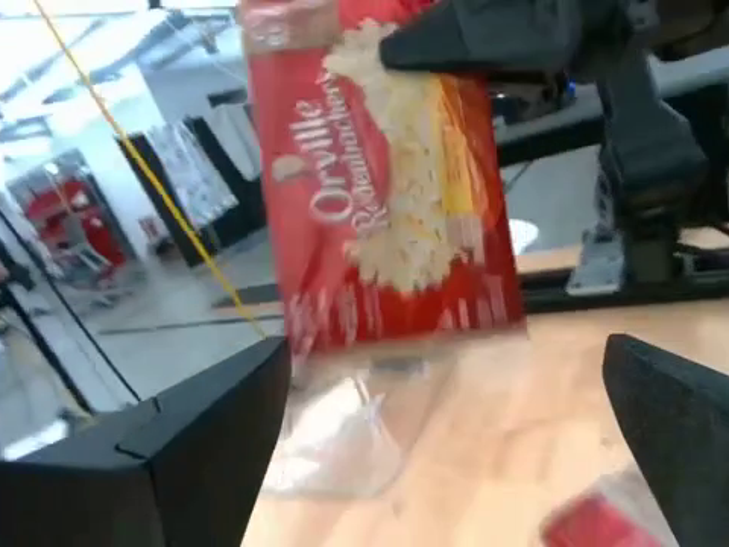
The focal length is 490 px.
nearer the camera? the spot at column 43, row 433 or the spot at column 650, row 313 the spot at column 650, row 313
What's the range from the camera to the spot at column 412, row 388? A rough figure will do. approx. 19 in
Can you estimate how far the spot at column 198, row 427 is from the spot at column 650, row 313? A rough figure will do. approx. 19 in
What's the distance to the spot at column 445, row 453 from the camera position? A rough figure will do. approx. 15 in
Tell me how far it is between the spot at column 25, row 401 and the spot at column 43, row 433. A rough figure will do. approx. 22 in
